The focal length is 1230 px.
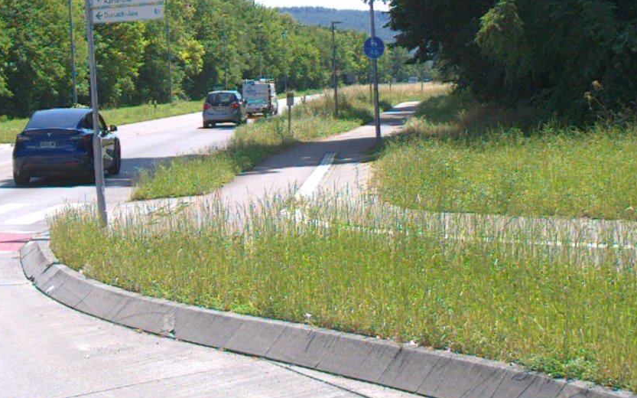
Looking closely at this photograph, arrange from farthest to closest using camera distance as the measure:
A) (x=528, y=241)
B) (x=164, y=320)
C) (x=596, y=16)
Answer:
(x=596, y=16)
(x=528, y=241)
(x=164, y=320)

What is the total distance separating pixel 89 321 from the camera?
360 inches

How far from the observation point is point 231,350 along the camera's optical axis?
7.79 m

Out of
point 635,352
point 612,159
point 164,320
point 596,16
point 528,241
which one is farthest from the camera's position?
point 596,16

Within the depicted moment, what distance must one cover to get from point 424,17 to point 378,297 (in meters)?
31.8

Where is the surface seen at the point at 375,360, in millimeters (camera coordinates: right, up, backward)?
(306, -834, -6930)

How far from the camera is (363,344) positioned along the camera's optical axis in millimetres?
7137

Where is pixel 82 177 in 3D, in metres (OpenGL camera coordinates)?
(-5.46, 0.46, -28.36)

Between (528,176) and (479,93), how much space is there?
2637 cm

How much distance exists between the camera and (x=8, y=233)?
16.2m

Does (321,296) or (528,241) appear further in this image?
(528,241)

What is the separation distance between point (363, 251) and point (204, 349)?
179 centimetres

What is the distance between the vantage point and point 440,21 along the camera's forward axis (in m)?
39.4

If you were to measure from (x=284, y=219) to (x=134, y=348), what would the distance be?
260 centimetres

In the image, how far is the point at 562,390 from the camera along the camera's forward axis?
19.7 ft

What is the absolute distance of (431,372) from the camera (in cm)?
665

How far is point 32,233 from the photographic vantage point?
16.2m

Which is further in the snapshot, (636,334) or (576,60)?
(576,60)

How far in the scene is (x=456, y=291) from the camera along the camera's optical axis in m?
7.58

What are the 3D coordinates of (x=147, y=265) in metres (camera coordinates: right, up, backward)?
(-1.38, -0.52, -9.92)

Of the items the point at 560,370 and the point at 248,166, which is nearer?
the point at 560,370

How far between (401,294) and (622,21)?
20973 millimetres

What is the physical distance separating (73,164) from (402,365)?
64.6ft
